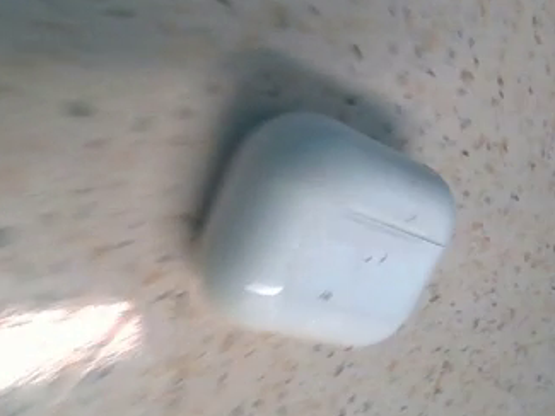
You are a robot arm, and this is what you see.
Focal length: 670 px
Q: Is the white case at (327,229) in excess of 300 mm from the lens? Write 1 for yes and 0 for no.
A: 0
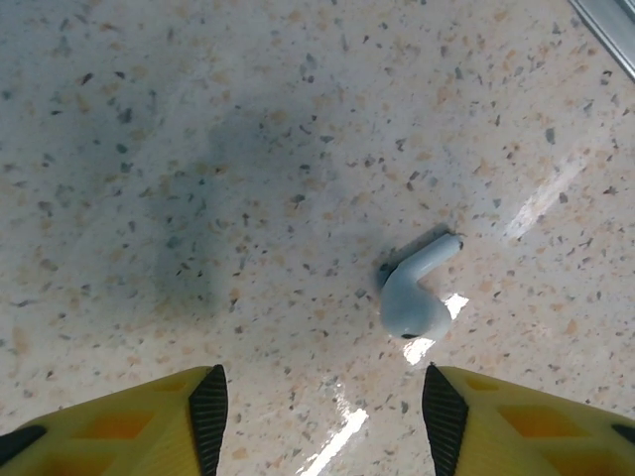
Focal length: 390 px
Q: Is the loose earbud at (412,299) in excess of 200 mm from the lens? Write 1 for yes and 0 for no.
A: 0
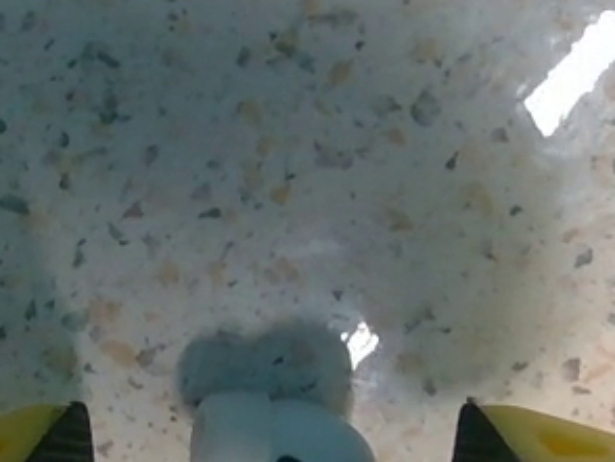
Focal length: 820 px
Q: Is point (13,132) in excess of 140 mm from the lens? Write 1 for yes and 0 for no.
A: 0
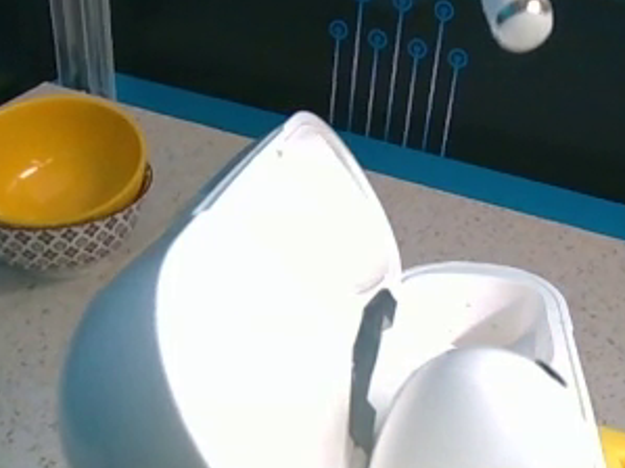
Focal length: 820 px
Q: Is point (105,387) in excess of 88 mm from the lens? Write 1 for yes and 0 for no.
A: 0
